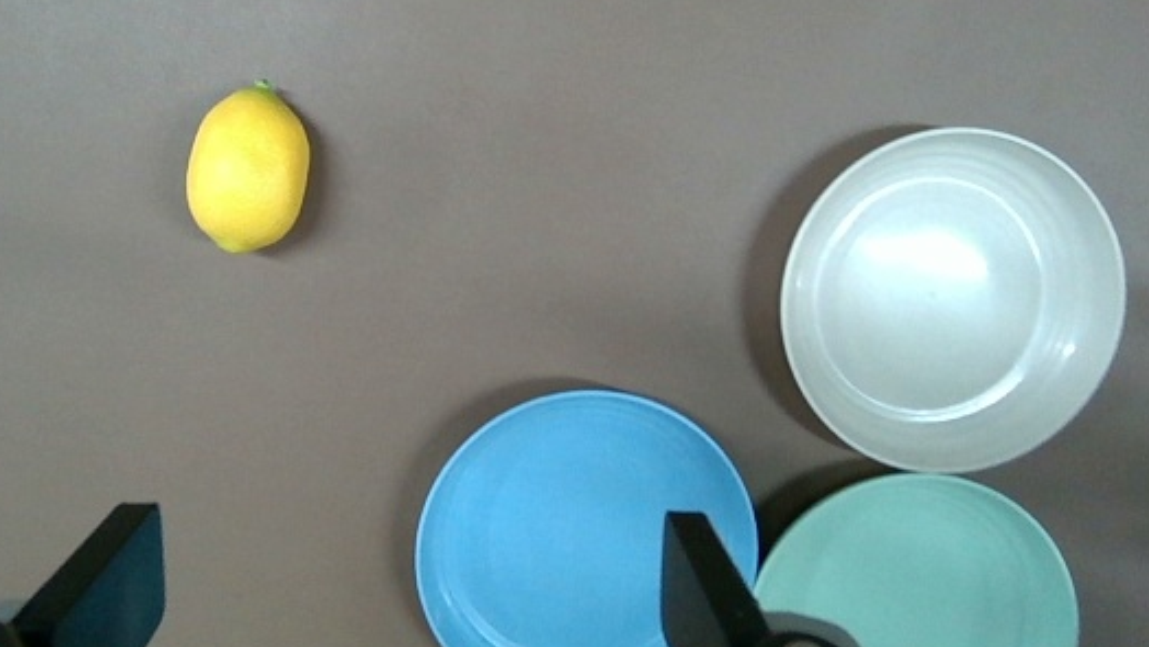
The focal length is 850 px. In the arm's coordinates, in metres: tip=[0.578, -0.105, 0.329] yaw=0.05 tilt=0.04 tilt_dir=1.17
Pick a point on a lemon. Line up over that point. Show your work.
Lemon: at (248, 165)
Spot straight below the gripper: (441, 306)
Offset right in the image ≈ -0.096 m
Offset up in the image ≈ 0.083 m
Image right, in the arm's axes = (cos(yaw), sin(yaw)) = (cos(0.05), sin(0.05)) = (0.999, 0.050)
Image up, in the arm's axes = (-sin(yaw), cos(yaw)) = (-0.050, 0.999)
Move = offset right · image right + offset up · image up = -0.096 · (0.999, 0.050) + 0.083 · (-0.050, 0.999) = (-0.100, 0.078) m
Target = tip + move = (0.578, -0.105) + (-0.100, 0.078) = (0.478, -0.027) m
Length of the move = √((-0.100)² + 0.078²) = 0.127 m
Lined up to begin with (within 0.02 m)? 0.127 ≥ 0.02, so no
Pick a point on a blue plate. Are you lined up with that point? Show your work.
Blue plate: at (540, 534)
Spot straight below the gripper: (441, 306)
Offset right in the image ≈ 0.056 m
Offset up in the image ≈ -0.137 m
Image right, in the arm's axes = (cos(yaw), sin(yaw)) = (cos(0.05), sin(0.05)) = (0.999, 0.050)
Image up, in the arm's axes = (-sin(yaw), cos(yaw)) = (-0.050, 0.999)
Move = offset right · image right + offset up · image up = 0.056 · (0.999, 0.050) + (-0.137) · (-0.050, 0.999) = (0.063, -0.134) m
Target = tip + move = (0.578, -0.105) + (0.063, -0.134) = (0.641, -0.239) m
Length of the move = √(0.063² + (-0.134)²) = 0.148 m
Lined up (within 0.02 m)? 0.148 ≥ 0.02, so no
